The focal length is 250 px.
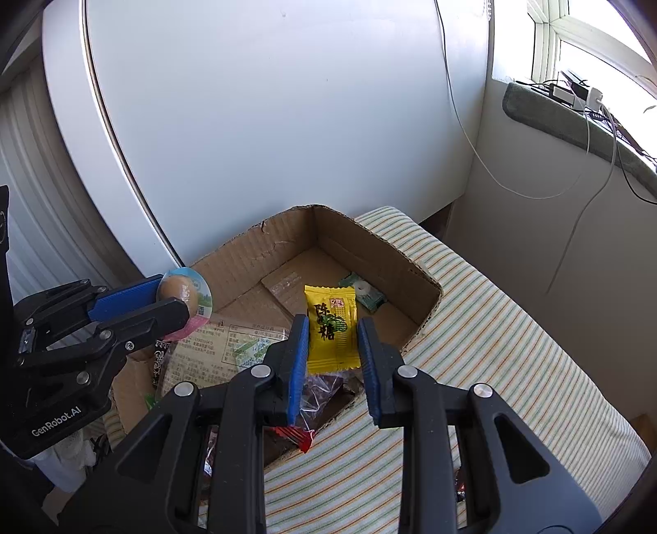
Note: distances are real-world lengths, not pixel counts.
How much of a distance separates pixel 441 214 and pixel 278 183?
0.529 meters

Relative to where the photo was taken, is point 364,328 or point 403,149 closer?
point 364,328

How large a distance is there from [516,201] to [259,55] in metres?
0.555

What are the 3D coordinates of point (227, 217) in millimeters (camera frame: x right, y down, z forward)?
(-107, -44, 245)

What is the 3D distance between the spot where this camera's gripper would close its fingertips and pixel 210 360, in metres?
0.105

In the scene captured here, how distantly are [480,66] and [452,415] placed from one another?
56.2 centimetres

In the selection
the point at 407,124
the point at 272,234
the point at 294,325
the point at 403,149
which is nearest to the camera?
the point at 294,325

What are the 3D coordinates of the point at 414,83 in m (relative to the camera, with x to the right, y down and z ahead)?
(0.117, -0.245, 0.275)

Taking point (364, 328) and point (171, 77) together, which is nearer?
point (364, 328)

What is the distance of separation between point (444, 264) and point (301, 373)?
0.229 metres

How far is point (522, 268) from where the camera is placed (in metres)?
0.487

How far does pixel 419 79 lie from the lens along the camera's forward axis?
275 millimetres

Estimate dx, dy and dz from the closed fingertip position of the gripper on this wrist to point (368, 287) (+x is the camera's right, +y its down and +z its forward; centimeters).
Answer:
(3.5, -0.9, 11.3)

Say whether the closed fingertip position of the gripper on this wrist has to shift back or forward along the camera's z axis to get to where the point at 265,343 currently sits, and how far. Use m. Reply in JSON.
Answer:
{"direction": "forward", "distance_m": 0.042}

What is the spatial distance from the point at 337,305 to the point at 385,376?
0.166 ft

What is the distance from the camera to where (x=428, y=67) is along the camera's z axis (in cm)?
26.9

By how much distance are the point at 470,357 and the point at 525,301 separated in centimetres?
49.1

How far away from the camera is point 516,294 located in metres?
0.525

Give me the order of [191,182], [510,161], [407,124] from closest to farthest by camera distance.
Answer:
[191,182] → [407,124] → [510,161]

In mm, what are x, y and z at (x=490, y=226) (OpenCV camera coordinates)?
(400, -82, 538)

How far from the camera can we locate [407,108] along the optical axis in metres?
0.298

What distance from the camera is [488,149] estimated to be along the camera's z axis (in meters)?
0.447

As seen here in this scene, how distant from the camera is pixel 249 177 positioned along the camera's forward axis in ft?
0.771

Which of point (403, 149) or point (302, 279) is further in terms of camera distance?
point (403, 149)

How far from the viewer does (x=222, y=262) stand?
225mm

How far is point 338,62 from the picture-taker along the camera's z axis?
0.676ft

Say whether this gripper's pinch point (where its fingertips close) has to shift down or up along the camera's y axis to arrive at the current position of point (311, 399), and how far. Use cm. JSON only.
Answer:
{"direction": "down", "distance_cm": 4.1}
